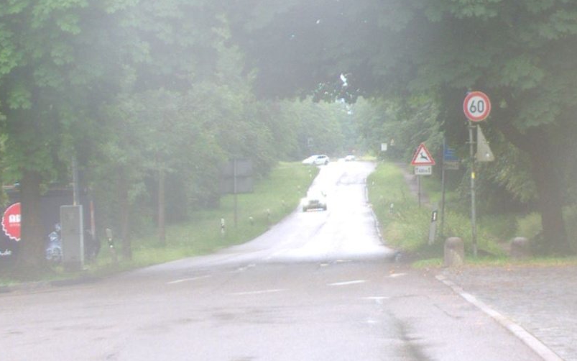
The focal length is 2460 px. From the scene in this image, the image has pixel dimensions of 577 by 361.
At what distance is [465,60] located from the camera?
51274 mm

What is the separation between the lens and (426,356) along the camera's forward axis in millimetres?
20568

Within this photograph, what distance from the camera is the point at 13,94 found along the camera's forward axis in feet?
170

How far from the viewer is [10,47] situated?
51.2m

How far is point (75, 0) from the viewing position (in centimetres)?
4979

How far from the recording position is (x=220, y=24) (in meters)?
53.3

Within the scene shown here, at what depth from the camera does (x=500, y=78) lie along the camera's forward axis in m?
55.0

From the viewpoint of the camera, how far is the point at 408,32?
171 ft
